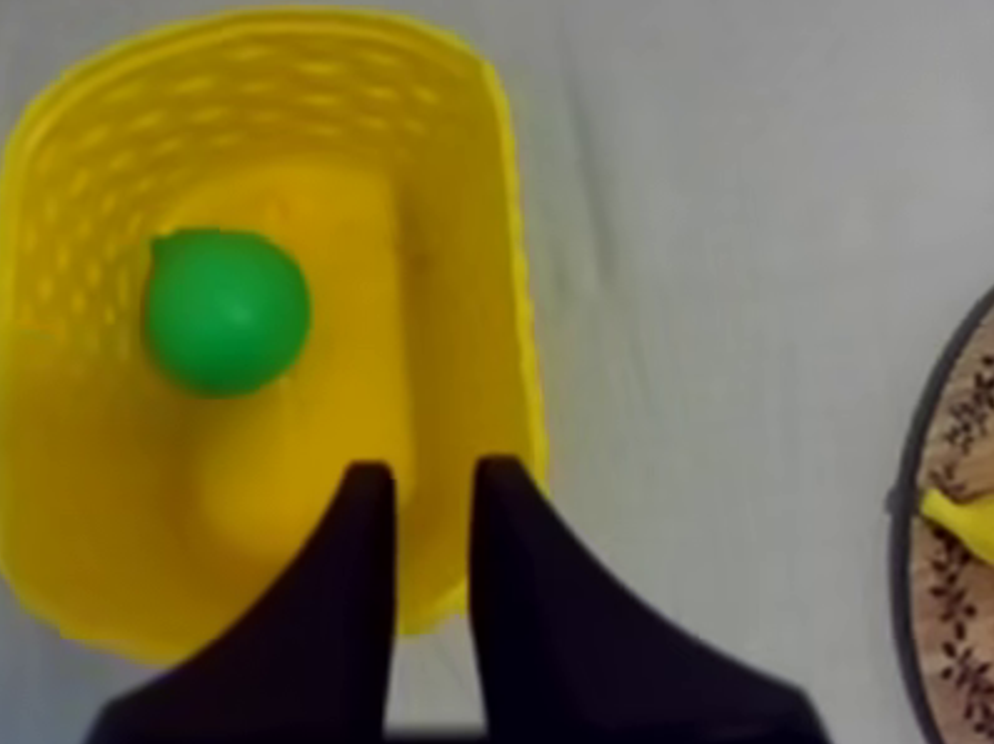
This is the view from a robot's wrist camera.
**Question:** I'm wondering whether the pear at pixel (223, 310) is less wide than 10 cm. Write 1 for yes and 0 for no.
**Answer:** 1

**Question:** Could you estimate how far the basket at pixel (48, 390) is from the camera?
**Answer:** 34.1 cm

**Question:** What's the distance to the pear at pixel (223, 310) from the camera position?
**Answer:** 36.7 cm

